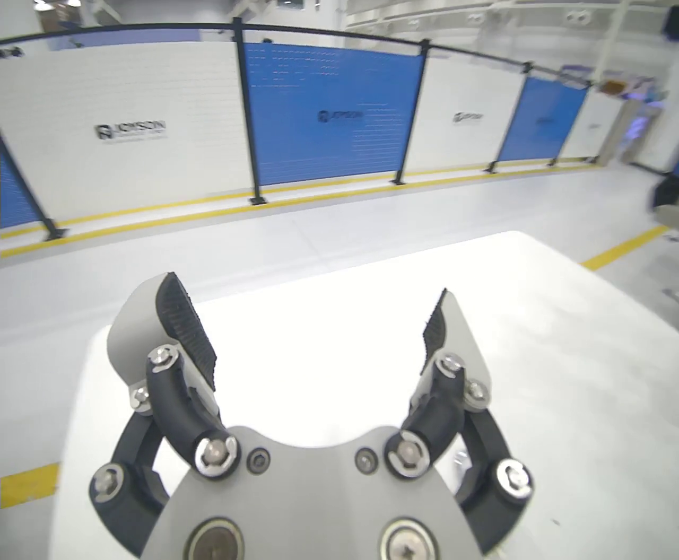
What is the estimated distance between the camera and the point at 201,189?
1887 millimetres

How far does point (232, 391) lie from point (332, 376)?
13.3 cm

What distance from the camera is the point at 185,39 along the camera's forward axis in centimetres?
133.6

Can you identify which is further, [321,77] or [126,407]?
[321,77]

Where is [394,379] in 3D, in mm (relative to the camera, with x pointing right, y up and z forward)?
(101, -132, 346)

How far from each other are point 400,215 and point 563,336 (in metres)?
1.74

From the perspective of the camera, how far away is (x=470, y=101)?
2.32m

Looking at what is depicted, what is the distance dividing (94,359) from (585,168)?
5402mm

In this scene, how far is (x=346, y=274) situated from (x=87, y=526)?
482 mm

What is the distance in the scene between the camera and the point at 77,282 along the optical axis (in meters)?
1.32

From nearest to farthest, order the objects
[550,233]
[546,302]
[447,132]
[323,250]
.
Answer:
[546,302] < [323,250] < [550,233] < [447,132]

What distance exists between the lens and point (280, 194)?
2154 millimetres

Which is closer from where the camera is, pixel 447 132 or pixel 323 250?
pixel 323 250

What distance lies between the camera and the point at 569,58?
377.2 cm

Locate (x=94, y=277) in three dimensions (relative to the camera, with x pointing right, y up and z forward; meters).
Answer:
(-1.266, 0.035, 1.358)

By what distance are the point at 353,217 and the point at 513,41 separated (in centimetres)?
504.1

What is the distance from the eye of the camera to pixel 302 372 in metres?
0.35

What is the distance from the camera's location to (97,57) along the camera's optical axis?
1209mm

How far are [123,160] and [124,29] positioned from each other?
71.4 cm

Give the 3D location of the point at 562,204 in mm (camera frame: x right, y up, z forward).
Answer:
(2412, 788, 2389)

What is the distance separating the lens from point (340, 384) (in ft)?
1.11

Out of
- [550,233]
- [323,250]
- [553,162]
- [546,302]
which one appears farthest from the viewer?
[553,162]

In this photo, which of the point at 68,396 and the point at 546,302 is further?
the point at 68,396
